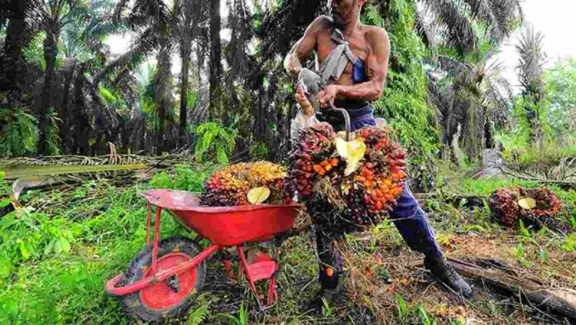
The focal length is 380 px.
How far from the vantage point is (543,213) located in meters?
4.01

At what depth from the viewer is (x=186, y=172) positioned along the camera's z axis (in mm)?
4168

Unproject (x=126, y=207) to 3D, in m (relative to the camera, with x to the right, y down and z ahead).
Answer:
(-1.77, 0.49, 4.20)

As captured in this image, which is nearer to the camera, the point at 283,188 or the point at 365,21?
the point at 283,188

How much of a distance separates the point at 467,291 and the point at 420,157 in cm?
448

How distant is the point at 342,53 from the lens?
7.70ft

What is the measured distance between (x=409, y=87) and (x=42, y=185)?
5.70m

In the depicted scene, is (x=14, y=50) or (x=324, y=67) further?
(x=14, y=50)

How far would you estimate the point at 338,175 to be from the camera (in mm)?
1760

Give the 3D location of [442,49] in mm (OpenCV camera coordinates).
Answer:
(5922, -4334, 14750)

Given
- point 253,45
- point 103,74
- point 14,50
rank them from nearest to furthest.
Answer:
1. point 14,50
2. point 253,45
3. point 103,74

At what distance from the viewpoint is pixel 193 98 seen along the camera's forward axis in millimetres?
20688

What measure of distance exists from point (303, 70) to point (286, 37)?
6.68 m

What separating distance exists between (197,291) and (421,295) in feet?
4.62

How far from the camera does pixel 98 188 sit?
479 centimetres

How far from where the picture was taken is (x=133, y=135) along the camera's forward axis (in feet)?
64.9

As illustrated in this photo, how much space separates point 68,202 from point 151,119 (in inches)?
588

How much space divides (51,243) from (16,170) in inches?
130

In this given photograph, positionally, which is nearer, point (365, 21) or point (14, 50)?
point (365, 21)

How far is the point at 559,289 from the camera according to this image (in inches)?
89.8

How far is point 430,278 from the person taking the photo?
8.59 ft

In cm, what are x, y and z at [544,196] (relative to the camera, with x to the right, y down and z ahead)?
(276, 36, 413)

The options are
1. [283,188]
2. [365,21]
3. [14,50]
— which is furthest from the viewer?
[14,50]
